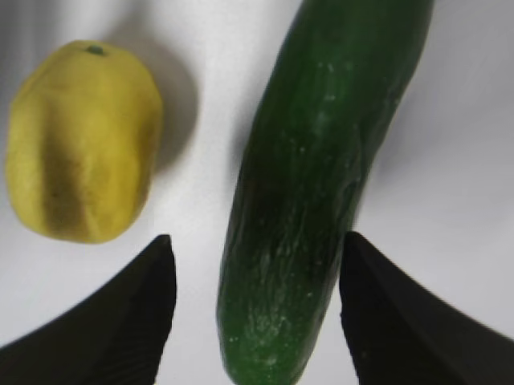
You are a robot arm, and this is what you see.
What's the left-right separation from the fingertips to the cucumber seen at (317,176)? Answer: That's 1.6 centimeters to the right.
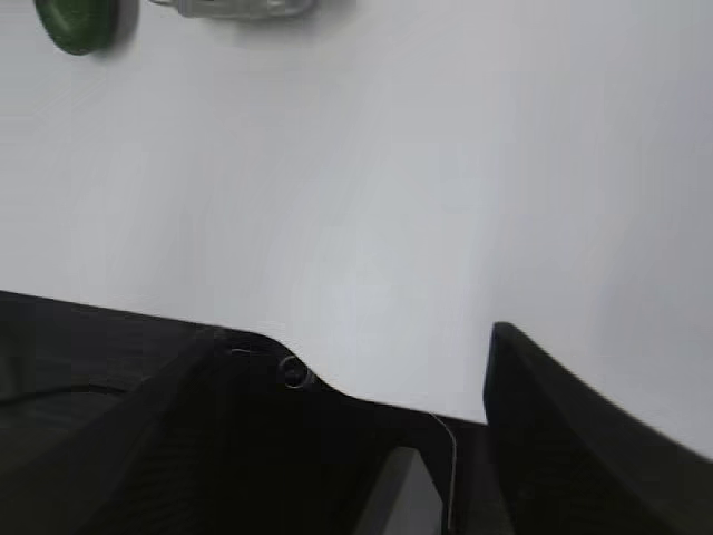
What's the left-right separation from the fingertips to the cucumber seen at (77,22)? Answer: That's 15.3 centimeters to the left.
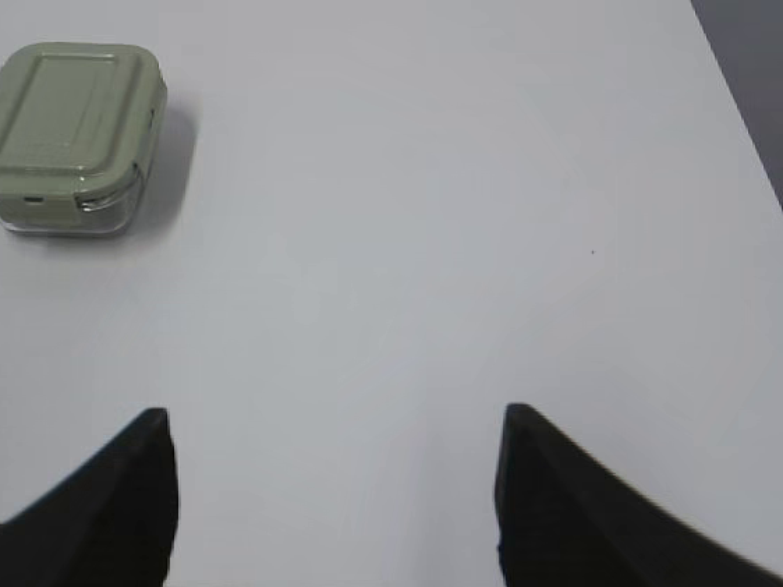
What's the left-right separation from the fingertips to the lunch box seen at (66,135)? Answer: That's 15.4 centimeters to the left.
